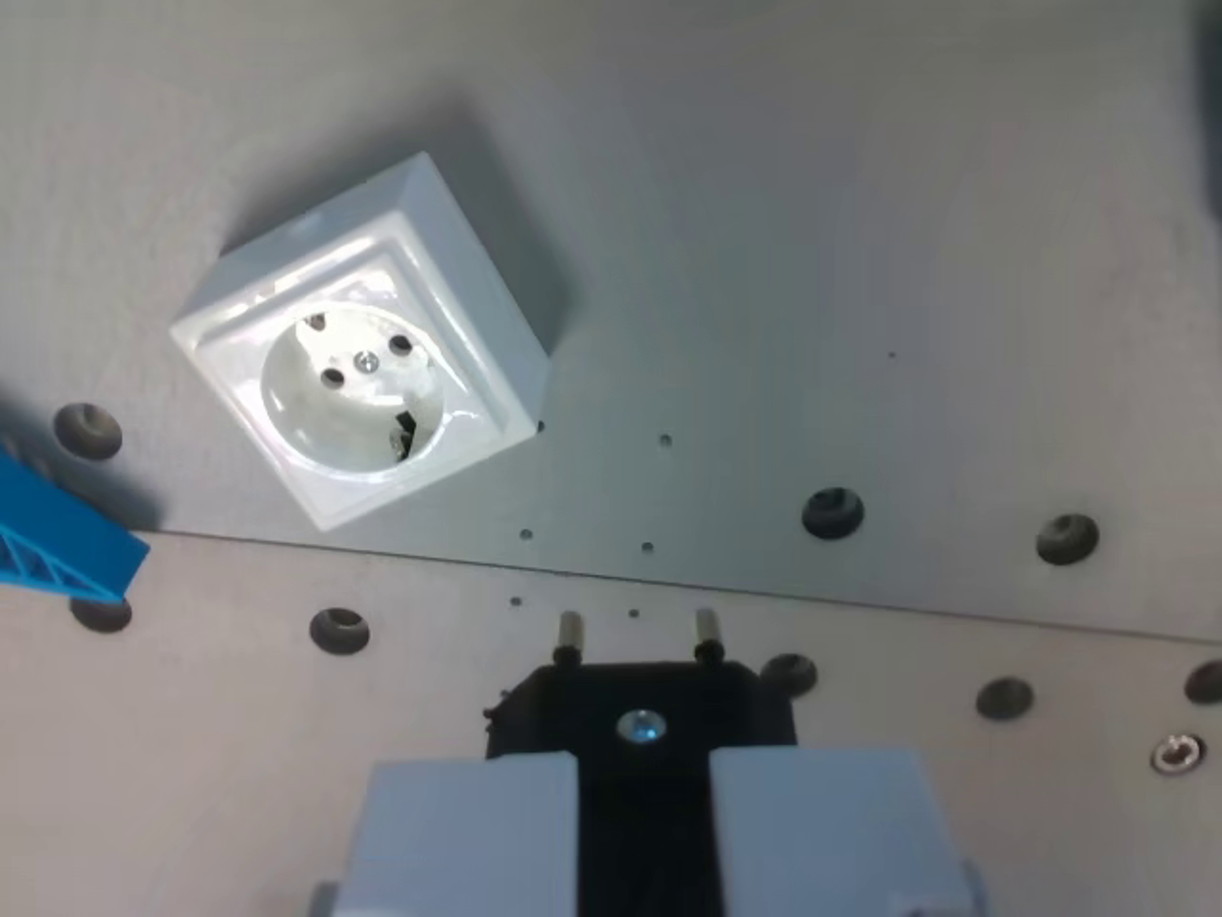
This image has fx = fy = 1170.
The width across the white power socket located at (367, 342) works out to 7.1 centimetres.
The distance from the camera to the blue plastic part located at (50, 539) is 30.4 centimetres.
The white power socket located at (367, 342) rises 5.0 centimetres from the table.
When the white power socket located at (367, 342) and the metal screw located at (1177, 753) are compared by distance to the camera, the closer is the white power socket.
